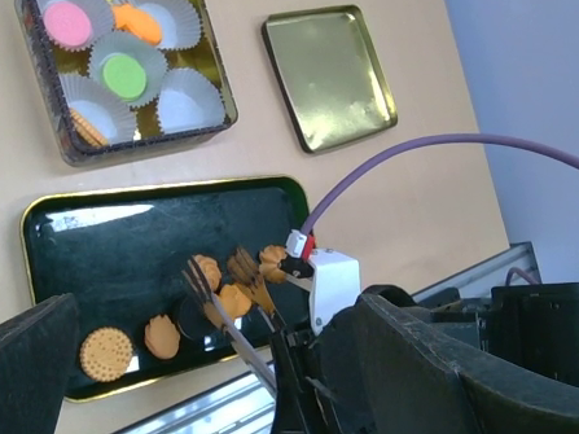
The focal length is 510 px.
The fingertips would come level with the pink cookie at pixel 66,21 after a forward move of 38.0 centimetres.
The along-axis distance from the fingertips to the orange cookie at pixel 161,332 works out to 16.0 centimetres.
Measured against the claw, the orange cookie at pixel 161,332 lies left.
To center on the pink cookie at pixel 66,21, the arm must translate left.
